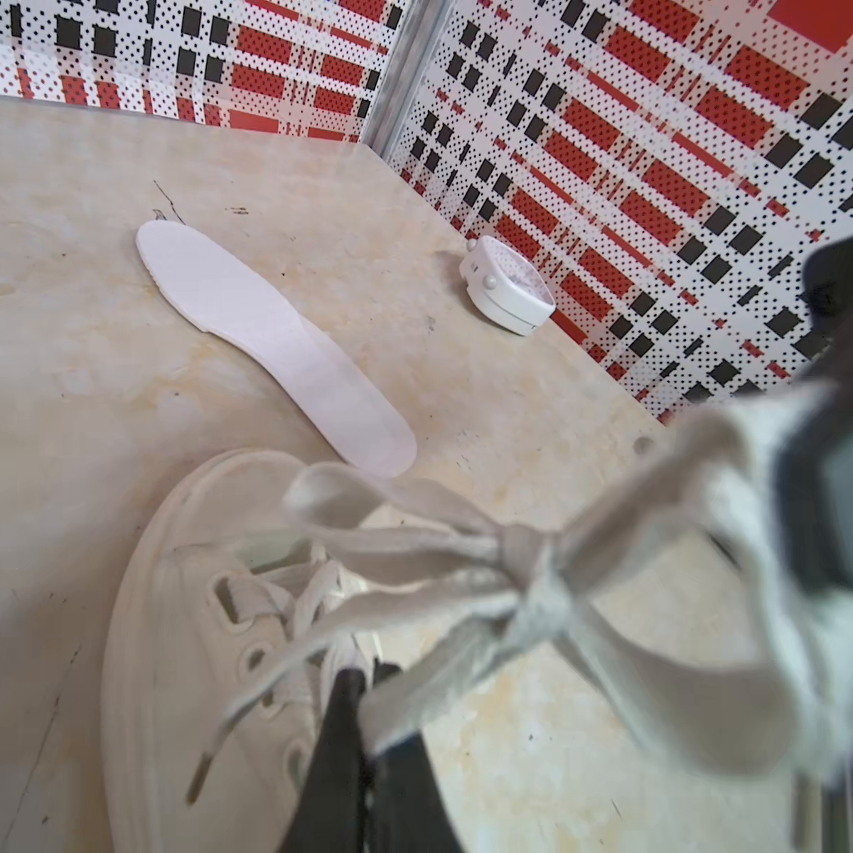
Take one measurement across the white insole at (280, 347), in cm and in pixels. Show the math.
Physical size ≈ 23.7 cm
Edge pixels: (143, 225), (410, 463)
Size in pixels = sqrt((410 - 143)^2 + (463 - 225)^2) = 358 px
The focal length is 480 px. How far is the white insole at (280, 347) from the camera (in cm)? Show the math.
Distance from the camera = focal length * physical size / size in pixels = 480 * 23.7 / 358 = 31.8 cm
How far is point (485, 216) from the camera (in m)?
0.644
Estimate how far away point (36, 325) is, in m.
0.260
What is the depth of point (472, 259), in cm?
48.5
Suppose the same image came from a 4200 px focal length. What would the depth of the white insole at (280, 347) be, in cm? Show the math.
Distance from the camera = focal length * physical size / size in pixels = 4200 * 23.7 / 358 = 278.0 cm
